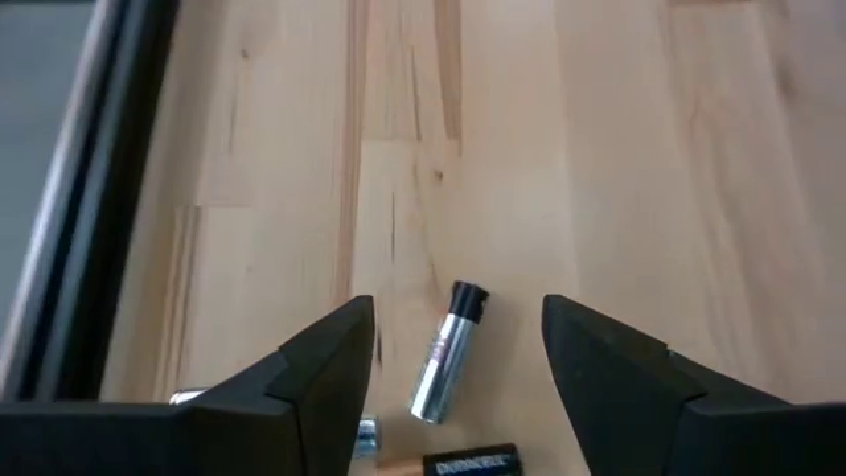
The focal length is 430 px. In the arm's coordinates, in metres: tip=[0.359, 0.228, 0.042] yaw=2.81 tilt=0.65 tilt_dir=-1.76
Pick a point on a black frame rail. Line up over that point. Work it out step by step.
Black frame rail: pixel (101, 198)
Where the gripper would land: (468, 329)
Offset right in the image: about -0.134 m
Offset up in the image: about 0.048 m
Image right, in the arm's axes = (cos(yaw), sin(yaw)) = (cos(2.81), sin(2.81)) = (-0.946, 0.326)
Image up, in the arm's axes = (-sin(yaw), cos(yaw)) = (-0.326, -0.946)
Move = offset right * image right + offset up * image up = -0.134 * (-0.946, 0.326) + 0.048 * (-0.326, -0.946) = (0.111, -0.089) m
Goal = tip + move = (0.359, 0.228) + (0.111, -0.089) = (0.470, 0.139) m
Distance to move = sqrt(0.111^2 + (-0.089)^2) = 0.142 m
Lined up to begin with (within 0.02 m)? 0.142 >= 0.02, so no
